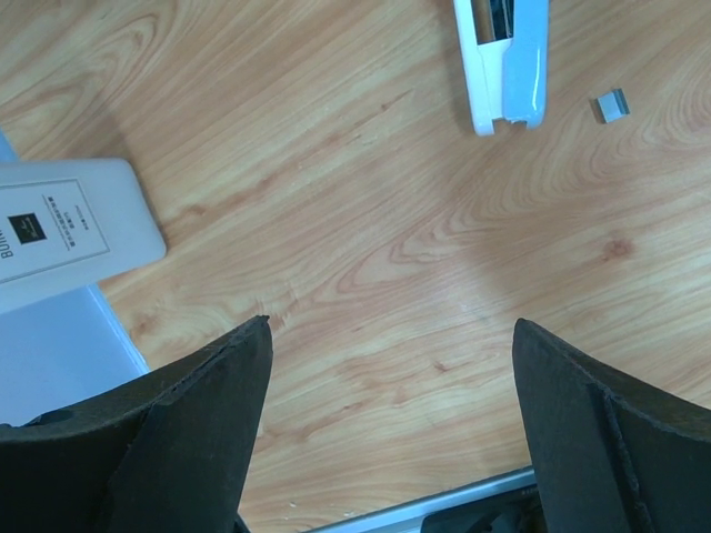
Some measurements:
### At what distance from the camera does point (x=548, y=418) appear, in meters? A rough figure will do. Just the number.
0.11

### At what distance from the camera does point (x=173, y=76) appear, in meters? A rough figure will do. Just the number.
0.32

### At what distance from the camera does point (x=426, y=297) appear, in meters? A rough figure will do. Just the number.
0.31

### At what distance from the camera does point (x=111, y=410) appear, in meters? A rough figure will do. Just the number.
0.08

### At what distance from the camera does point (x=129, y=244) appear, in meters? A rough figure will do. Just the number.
0.32

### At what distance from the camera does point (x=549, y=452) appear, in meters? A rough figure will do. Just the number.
0.11

